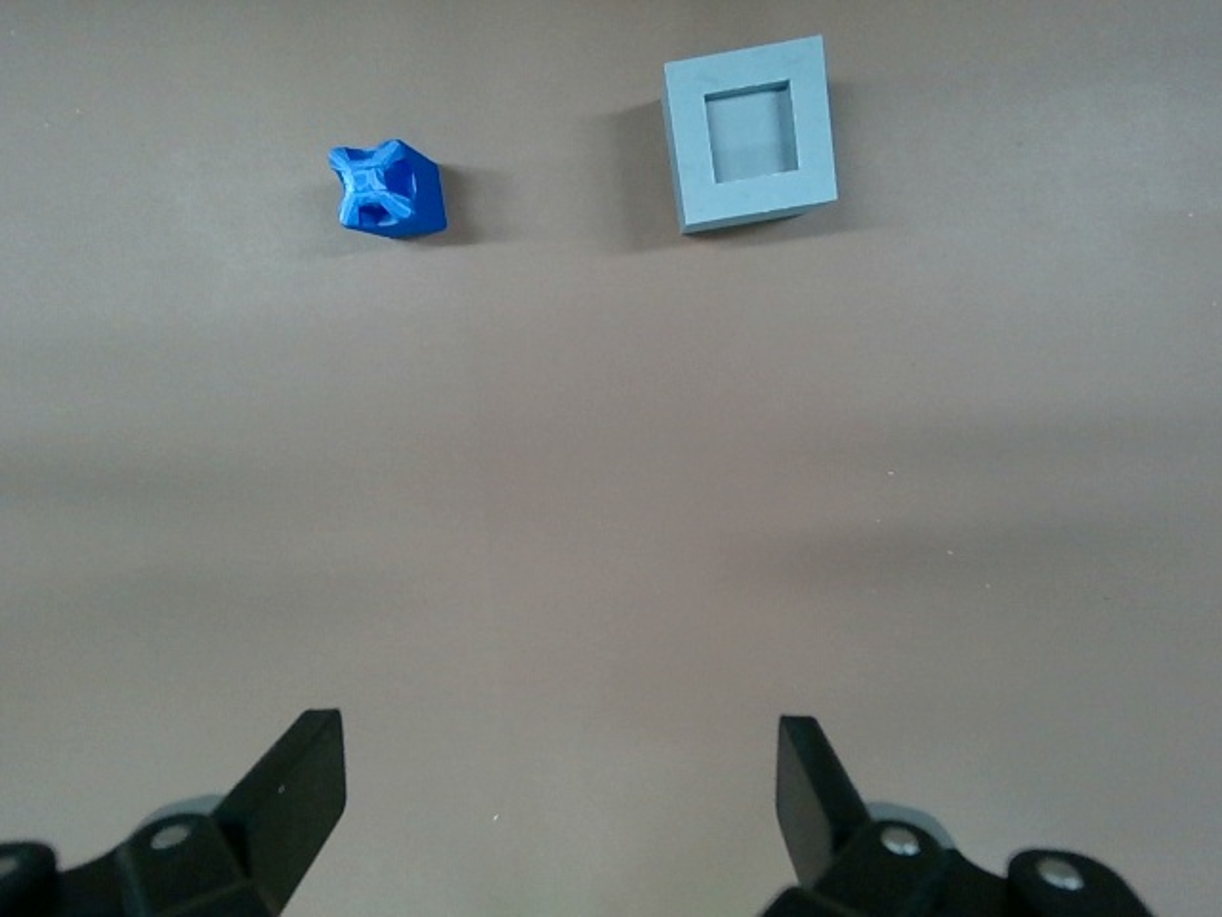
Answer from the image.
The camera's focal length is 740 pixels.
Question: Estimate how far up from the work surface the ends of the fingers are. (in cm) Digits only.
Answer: 38.7

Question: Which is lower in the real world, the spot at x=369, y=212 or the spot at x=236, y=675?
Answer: spot at x=236, y=675

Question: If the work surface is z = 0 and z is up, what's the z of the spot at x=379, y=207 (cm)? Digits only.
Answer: 6.4

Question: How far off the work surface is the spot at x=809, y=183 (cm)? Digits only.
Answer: 7.5

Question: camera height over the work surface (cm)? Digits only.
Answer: 53.0

